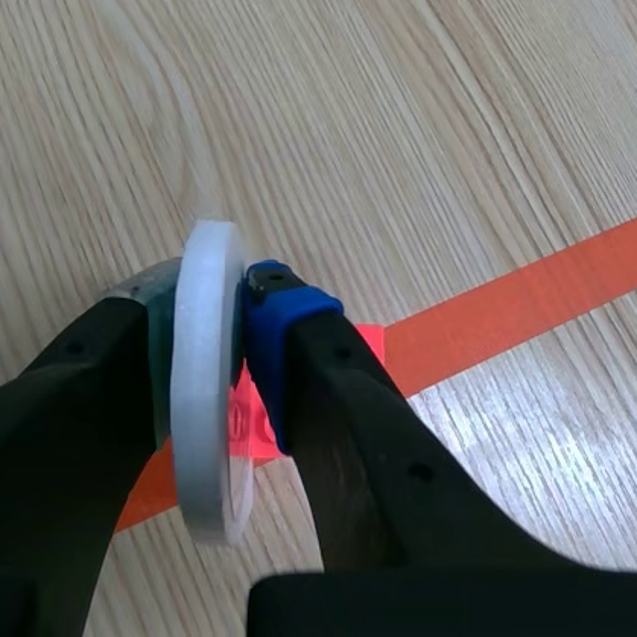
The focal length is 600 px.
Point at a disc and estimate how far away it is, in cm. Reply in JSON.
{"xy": [215, 481], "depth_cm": 9.3}
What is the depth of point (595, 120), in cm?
20.4
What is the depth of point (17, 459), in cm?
7.0
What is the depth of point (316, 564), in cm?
15.6
